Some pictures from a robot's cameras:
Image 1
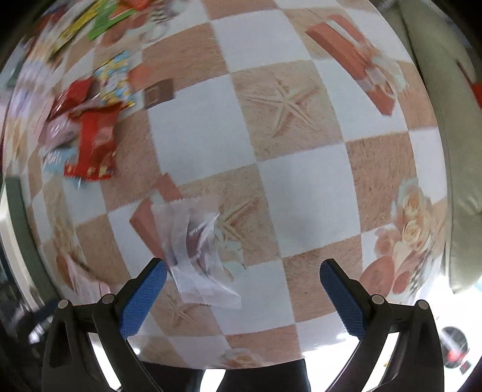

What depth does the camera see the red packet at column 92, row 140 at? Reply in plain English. It's 13.0 cm away.
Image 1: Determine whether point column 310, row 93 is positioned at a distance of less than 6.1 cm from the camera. Nope.
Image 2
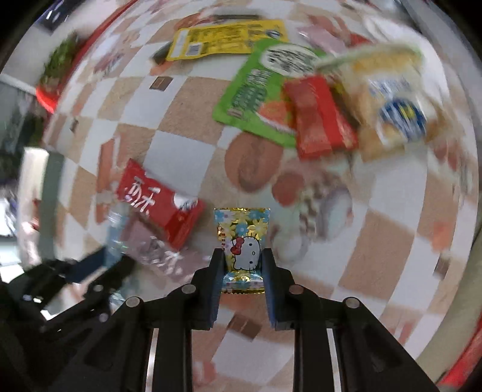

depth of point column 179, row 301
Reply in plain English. The camera is 6.6 cm from point column 179, row 301.
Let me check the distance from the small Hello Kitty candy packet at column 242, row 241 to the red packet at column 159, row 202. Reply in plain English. I get 7.2 cm.
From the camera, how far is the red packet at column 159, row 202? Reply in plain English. Depth: 13.5 cm.
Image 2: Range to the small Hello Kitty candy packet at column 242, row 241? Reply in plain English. Roughly 11.5 cm from the viewpoint.
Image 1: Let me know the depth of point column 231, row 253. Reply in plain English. I'd estimate 14.5 cm.
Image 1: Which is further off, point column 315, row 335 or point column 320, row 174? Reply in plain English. Point column 315, row 335 is farther.
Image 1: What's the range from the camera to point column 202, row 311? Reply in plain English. 15.7 cm.
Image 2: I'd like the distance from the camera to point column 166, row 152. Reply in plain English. I'd estimate 14.0 cm.
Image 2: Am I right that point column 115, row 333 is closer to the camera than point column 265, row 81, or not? Yep.
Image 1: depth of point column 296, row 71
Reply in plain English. Roughly 11.5 cm.
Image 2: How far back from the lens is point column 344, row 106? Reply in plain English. It's about 12.0 cm away.
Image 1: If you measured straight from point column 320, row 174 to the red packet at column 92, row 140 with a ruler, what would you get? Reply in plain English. About 20.7 cm.
